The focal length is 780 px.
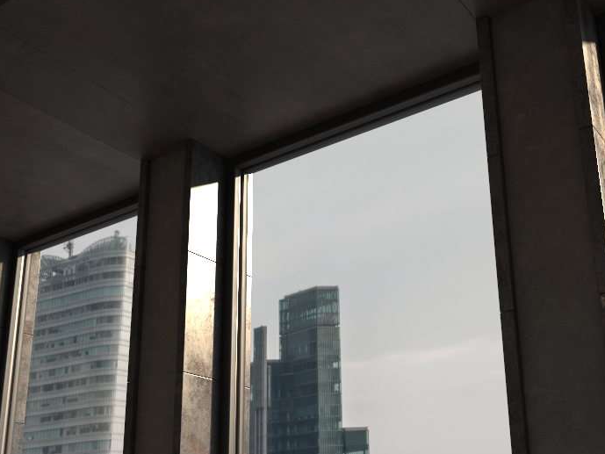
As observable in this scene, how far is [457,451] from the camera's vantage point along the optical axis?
9.53 ft

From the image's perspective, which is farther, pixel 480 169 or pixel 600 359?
pixel 480 169

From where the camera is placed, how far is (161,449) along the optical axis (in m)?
3.48

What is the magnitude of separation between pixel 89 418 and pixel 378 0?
2.71m

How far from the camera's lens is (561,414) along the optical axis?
2.46m

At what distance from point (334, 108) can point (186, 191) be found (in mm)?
834

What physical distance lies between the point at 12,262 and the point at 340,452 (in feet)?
9.62

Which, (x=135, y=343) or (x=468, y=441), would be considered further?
(x=135, y=343)

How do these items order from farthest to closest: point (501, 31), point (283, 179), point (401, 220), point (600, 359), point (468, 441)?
point (283, 179) → point (401, 220) → point (501, 31) → point (468, 441) → point (600, 359)

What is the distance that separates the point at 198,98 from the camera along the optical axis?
3.65 m

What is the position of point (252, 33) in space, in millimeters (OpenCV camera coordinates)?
(-202, -771, 3223)

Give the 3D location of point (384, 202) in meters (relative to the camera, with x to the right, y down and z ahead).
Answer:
(0.36, -0.11, 3.50)

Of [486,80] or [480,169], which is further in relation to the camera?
[480,169]

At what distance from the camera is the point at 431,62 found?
341 cm

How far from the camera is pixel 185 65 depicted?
3.41 meters

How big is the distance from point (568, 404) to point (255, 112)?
2.02 metres

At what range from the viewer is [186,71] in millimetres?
3455

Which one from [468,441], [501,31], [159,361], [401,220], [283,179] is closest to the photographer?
[468,441]

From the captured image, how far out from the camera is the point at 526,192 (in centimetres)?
280

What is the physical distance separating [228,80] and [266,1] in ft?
1.80

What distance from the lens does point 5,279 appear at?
16.7 feet

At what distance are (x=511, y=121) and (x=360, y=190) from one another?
2.85 ft

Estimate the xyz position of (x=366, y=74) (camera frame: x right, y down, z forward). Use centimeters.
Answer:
(28, -66, 349)
